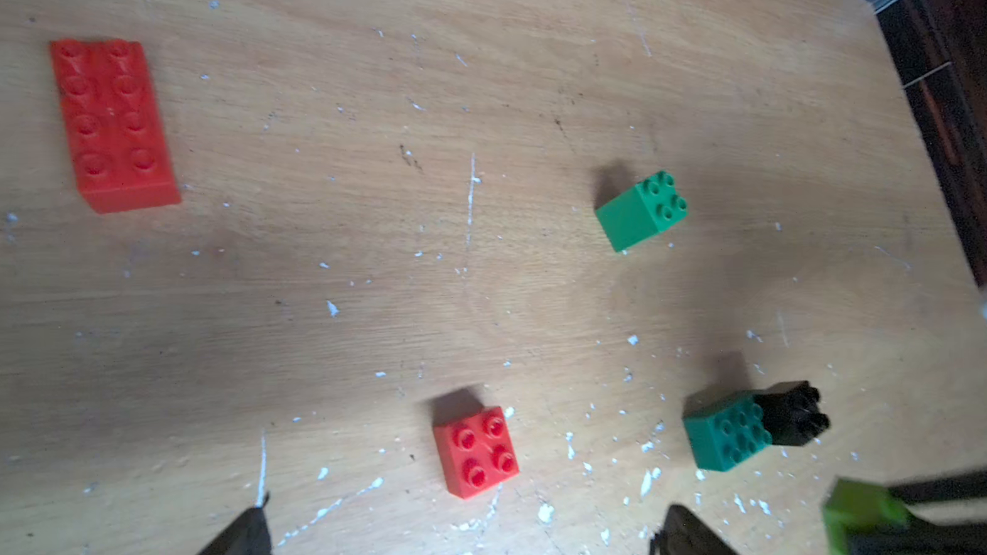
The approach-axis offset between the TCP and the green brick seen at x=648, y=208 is 8 in.
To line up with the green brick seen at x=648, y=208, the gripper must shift right.
